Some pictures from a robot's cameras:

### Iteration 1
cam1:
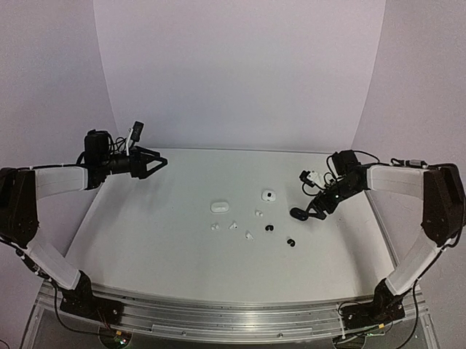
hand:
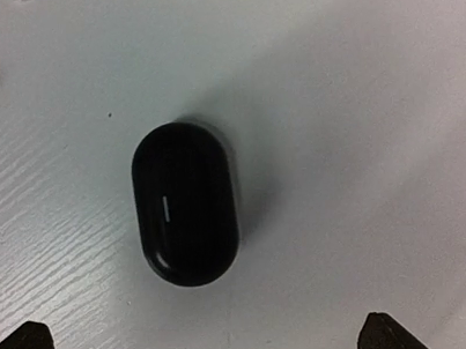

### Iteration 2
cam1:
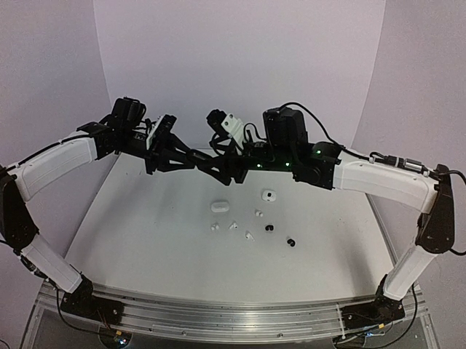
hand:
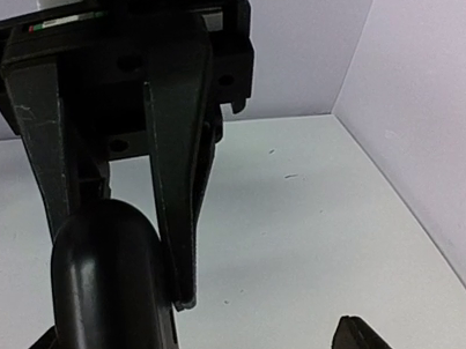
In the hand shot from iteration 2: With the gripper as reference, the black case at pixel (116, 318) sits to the left.

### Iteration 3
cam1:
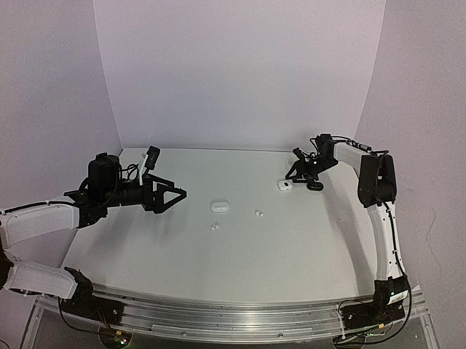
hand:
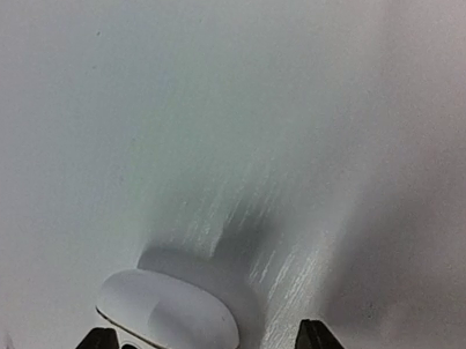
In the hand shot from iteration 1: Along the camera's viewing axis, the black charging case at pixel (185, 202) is fifteen centimetres out.
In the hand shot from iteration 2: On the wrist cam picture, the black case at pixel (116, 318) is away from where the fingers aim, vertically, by two centimetres up.
